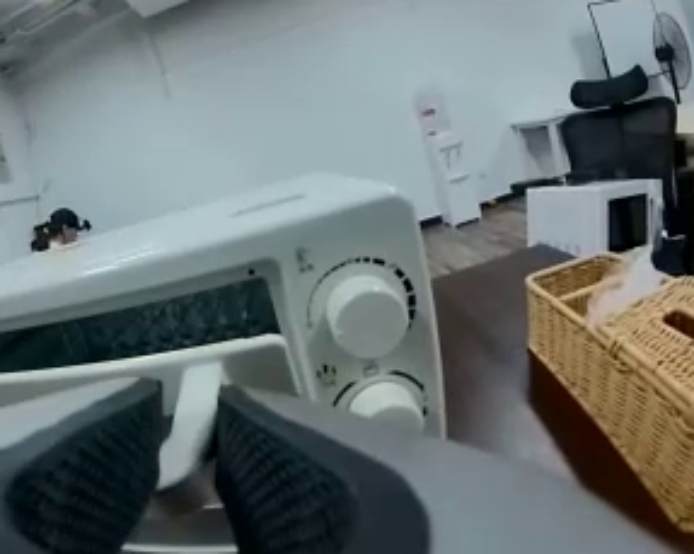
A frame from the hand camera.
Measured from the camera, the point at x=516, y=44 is 349.8 cm away.
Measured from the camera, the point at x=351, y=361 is 20.0 cm away.
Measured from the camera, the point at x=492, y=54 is 348.5 cm away.
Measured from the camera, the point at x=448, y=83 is 348.6 cm away.
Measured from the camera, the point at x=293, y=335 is 19.2 cm away.
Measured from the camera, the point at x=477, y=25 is 337.6 cm away.
